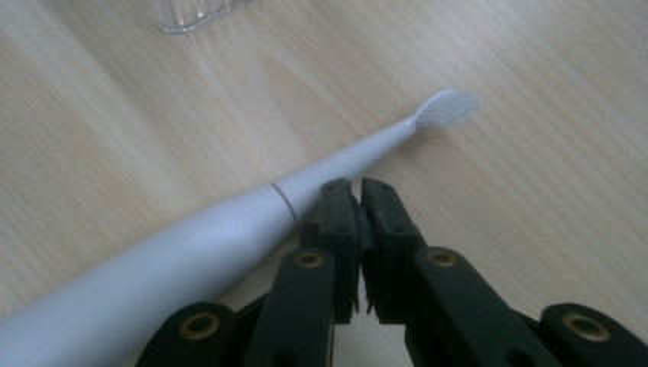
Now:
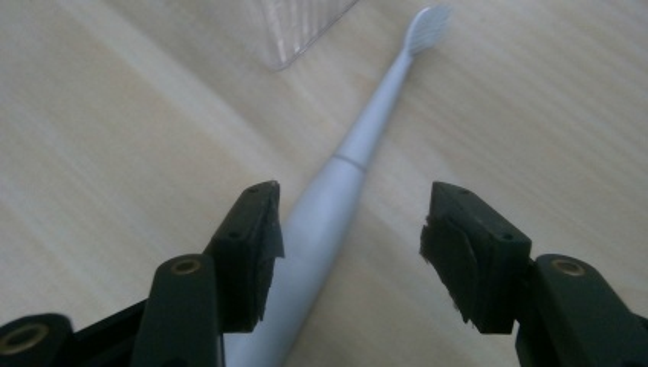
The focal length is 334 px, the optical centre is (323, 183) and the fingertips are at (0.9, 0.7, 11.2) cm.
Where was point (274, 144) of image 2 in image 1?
[147, 118]
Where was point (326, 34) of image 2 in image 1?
[242, 7]
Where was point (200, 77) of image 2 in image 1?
[65, 17]
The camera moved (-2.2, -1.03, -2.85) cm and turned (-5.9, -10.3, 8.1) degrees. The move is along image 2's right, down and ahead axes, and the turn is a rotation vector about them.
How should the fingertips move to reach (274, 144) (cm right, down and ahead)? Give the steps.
Match in image 1: (147, 118)
Lens distortion: small
Without the rotation = (147, 118) rotated by (5.9, 10.3, -8.1) degrees = (206, 108)
Shift in x = 206 − 274 = -68 px
Pixels from centre = 206 − 323 = -117 px
Depth = (focal length × move right − pixels from centre × move ahead) ÷ shift = (334 × (-2.2) − (-117) × (-2.85)) ÷ (-68) = (-734.8 − 333.45) ÷ (-68) = -1068.25 ÷ (-68) = 15.7 cm
Right of the camera = (x − centre x) × depth ÷ focal length = (274 − 323) × 15.7 ÷ 334 = -2.3 cm
Down from the camera = (y − centre y) × depth ÷ focal length = (144 − 183) × 15.7 ÷ 334 = -1.8 cm
From the fingertips = (right, down, depth) − fingertips = (-2.3, -1.8, 15.7) − (0.9, 0.7, 11.2) = (-3.2, -2.5, 4.5) cm
Would closing now pinch that exact spot? no
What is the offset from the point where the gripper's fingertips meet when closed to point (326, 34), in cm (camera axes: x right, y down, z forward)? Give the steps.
Match in image 1: (242, 7)
Lens distortion: small
Without the rotation = (242, 7) rotated by (5.9, 10.3, -8.1) degrees = (274, -23)
Shift in y = -23 − 34 = -57 px
Pixels from centre = -23 − 183 = -206 px
Depth = (focal length × move down − pixels from centre × move ahead) ÷ shift = (334 × (-1.03) − (-206) × (-2.85)) ÷ (-57) = (-344.02 − 587.1) ÷ (-57) = -931.12 ÷ (-57) = 16.3 cm
Right of the camera = (x − centre x) × depth ÷ focal length = (326 − 323) × 16.3 ÷ 334 = 0.1 cm
Down from the camera = (y − centre y) × depth ÷ focal length = (34 − 183) × 16.3 ÷ 334 = -7.3 cm
From the fingertips = (right, down, depth) − fingertips = (0.1, -7.3, 16.3) − (0.9, 0.7, 11.2) = (-0.8, -8.0, 5.1) cm
Would closing now pinch that exact spot? no
